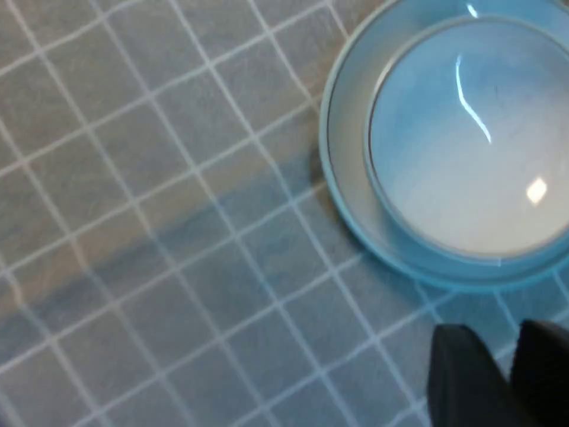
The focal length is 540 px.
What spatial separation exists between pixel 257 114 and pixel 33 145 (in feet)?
0.398

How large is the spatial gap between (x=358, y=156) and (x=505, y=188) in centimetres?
9.0

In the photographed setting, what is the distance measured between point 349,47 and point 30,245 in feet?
0.670

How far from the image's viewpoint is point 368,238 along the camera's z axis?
0.296 m

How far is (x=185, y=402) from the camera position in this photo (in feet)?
0.989

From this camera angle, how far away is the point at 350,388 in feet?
1.016

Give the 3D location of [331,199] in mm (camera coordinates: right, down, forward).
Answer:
(27, -8, 309)

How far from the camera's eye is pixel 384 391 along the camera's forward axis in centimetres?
31.1

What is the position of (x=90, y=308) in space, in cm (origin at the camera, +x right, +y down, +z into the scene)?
(-10.6, 5.2, 29.7)

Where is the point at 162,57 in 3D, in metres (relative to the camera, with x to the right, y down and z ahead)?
(-0.067, -0.086, 0.300)

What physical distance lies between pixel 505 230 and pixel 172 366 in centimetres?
20.4

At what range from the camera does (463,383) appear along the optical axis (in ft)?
0.273

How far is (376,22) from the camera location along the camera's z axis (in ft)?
0.979

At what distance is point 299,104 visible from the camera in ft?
1.007

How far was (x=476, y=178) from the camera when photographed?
1.013ft

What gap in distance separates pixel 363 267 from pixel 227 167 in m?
0.097

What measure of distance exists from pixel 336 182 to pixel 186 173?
84 millimetres

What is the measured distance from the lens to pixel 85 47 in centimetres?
29.6
